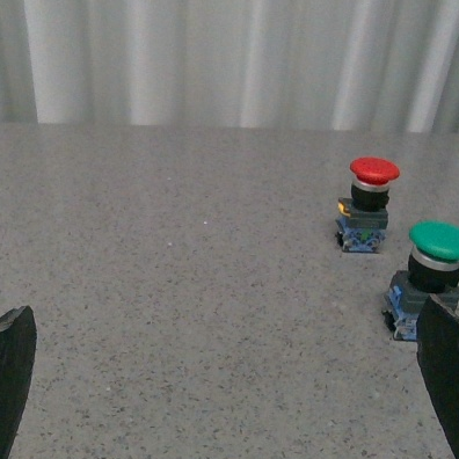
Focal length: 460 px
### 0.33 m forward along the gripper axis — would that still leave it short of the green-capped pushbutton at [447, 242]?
no

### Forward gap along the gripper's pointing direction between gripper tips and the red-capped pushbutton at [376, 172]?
approximately 0.257 m

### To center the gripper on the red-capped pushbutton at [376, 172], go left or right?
right

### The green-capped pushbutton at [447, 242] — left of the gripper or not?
no

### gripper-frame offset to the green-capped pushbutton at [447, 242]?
right: 0.155 m / down: 0.080 m / forward: 0.154 m

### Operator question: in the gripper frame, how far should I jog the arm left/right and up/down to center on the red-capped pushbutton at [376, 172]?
right: 0.150 m / down: 0.080 m

